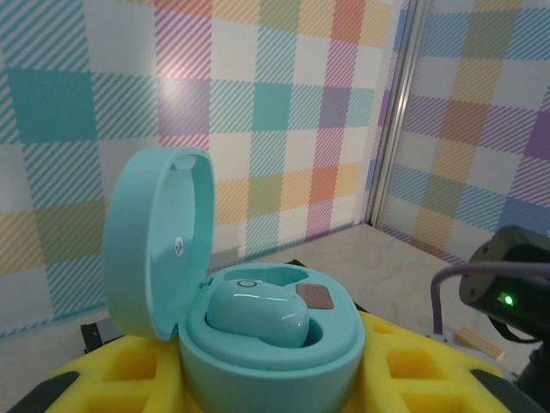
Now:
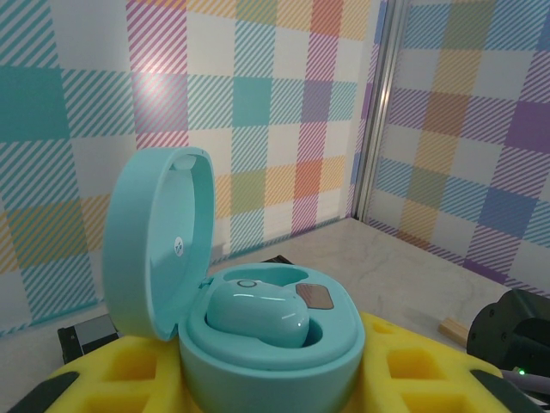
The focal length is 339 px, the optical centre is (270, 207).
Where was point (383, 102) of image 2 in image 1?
[400, 110]
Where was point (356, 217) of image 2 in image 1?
[370, 223]
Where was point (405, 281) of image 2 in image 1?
[419, 289]
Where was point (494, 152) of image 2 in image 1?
[513, 162]
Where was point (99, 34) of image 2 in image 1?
[128, 40]
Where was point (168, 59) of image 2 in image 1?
[193, 65]
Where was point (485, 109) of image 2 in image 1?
[505, 119]
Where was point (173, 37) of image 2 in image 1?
[198, 43]
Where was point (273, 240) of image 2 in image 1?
[288, 244]
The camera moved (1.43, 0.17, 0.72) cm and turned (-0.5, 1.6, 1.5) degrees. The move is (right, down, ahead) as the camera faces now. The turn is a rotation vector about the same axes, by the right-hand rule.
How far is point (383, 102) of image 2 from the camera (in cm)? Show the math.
Same point in image 1: (400, 110)
Lens distortion: small
With the camera's turn undone = (400, 110) rotated by (0.5, -1.6, -1.5) degrees = (387, 105)
Parallax in x = 387 - 383 = 4 px, too small to triangulate
Depth by eye ≈ 83.8 cm
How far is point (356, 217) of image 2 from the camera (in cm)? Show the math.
Same point in image 1: (370, 223)
Lens distortion: small
With the camera's turn undone = (370, 223) rotated by (0.5, -1.6, -1.5) degrees = (360, 217)
Parallax in x = 360 - 356 = 4 px, too small to triangulate
Depth by eye ≈ 96.0 cm
